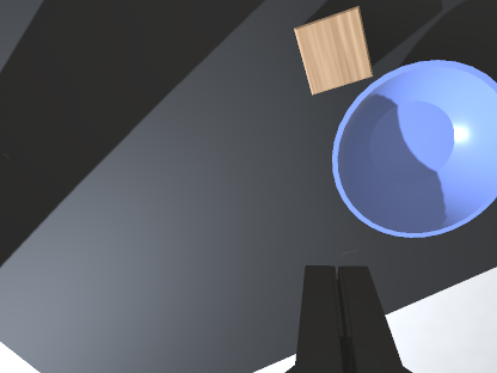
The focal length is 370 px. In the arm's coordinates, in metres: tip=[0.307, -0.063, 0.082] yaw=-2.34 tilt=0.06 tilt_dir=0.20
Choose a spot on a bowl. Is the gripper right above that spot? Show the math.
Bowl: pixel (425, 148)
Going straight down, the gripper lands at: (329, 152)
Offset right in the picture ≈ 0.059 m
Offset up in the picture ≈ 0.005 m
Picture right, in the arm's axes = (cos(yaw), sin(yaw)) = (cos(-2.34), sin(-2.34)) = (-0.696, -0.718)
Picture up, in the arm's axes = (-sin(yaw), cos(yaw)) = (0.718, -0.696)
Move = offset right × picture right + offset up × picture up = 0.059 × (-0.696, -0.718) + 0.005 × (0.718, -0.696) = (-0.037, -0.046) m
Goal = tip + move = (0.307, -0.063) + (-0.037, -0.046) = (0.270, -0.109) m
Length of the move = √((-0.037)² + (-0.046)²) = 0.059 m
Lined up (within 0.02 m)? 0.059 ≥ 0.02, so no
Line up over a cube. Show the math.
Cube: pixel (335, 50)
Going straight down, the gripper lands at: (329, 152)
Offset right in the picture ≈ 0.000 m
Offset up in the picture ≈ 0.061 m
Picture right, in the arm's axes = (cos(yaw), sin(yaw)) = (cos(-2.34), sin(-2.34)) = (-0.696, -0.718)
Picture up, in the arm's axes = (-sin(yaw), cos(yaw)) = (0.718, -0.696)
Move = offset right × picture right + offset up × picture up = 0.000 × (-0.696, -0.718) + 0.061 × (0.718, -0.696) = (0.044, -0.042) m
Goal = tip + move = (0.307, -0.063) + (0.044, -0.042) = (0.351, -0.105) m
Length of the move = √(0.044² + (-0.042)²) = 0.061 m
Lined up before the move (within 0.02 m)? 0.061 ≥ 0.02, so no
